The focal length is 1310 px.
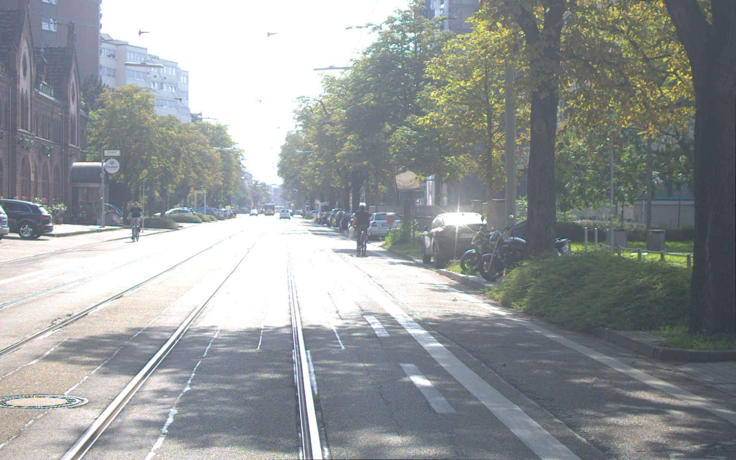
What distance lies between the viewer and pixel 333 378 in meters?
12.0

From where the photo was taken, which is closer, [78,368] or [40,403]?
[40,403]

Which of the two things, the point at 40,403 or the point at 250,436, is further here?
the point at 40,403

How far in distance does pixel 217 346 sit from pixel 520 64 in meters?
13.6

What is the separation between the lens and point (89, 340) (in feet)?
49.9

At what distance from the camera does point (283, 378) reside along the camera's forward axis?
1211cm

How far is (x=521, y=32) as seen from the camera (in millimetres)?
28470

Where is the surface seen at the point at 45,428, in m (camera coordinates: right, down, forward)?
(-2.22, 1.40, 9.09)

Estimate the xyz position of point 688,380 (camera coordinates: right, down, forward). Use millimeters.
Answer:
(3231, 1544, 13136)

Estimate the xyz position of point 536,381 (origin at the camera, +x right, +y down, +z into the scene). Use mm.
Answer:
(1593, 1444, 12220)

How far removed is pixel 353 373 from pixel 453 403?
2093 mm

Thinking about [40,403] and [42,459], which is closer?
[42,459]

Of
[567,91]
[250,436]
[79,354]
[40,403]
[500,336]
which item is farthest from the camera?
[567,91]

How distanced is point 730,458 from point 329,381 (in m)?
4.28

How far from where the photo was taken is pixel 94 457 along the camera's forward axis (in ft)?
27.0

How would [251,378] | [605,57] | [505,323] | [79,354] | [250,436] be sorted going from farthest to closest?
[605,57] → [505,323] → [79,354] → [251,378] → [250,436]

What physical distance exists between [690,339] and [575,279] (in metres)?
5.60

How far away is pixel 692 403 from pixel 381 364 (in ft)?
10.6

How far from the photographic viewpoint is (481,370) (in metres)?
12.9

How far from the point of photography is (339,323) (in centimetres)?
1791

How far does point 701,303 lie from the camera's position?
1703 cm

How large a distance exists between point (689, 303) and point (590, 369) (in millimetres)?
4160

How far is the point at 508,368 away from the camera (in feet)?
43.1
